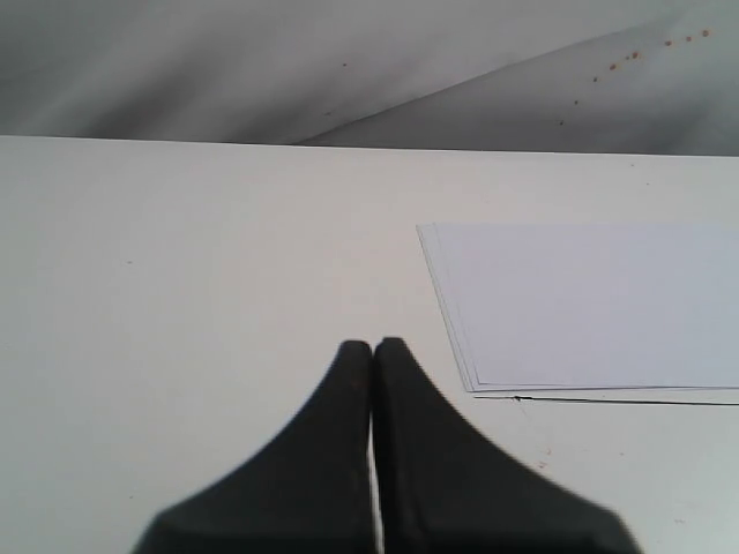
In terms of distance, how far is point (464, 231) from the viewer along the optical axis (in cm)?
53.5

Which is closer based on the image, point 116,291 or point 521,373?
point 521,373

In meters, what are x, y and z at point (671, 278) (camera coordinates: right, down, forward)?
(0.258, 0.023, 0.488)

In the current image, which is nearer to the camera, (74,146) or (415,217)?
(415,217)

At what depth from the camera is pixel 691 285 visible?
1.578 feet

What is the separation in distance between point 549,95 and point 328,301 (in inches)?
19.03

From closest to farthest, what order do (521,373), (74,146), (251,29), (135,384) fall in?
(135,384) < (521,373) < (74,146) < (251,29)

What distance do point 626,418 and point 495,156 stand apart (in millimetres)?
392

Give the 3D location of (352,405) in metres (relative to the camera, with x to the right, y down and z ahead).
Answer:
(-0.002, 0.024, 0.088)

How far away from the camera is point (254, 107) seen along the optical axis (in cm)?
74.8

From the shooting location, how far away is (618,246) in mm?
526

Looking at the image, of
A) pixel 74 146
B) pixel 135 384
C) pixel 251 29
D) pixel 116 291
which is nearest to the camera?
pixel 135 384

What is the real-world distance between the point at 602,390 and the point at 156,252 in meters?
0.359

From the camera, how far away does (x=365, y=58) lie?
0.715 meters

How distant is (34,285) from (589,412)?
1.334 ft

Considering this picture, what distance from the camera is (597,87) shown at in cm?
75.1

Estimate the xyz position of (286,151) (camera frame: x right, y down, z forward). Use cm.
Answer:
(-9.4, -11.7, 66.4)

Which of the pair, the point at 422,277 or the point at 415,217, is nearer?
the point at 422,277

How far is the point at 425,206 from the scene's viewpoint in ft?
1.874

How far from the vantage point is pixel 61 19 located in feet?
2.182

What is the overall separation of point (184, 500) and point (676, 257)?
45.0 cm

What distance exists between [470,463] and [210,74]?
2.373 feet

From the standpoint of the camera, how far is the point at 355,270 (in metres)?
0.473
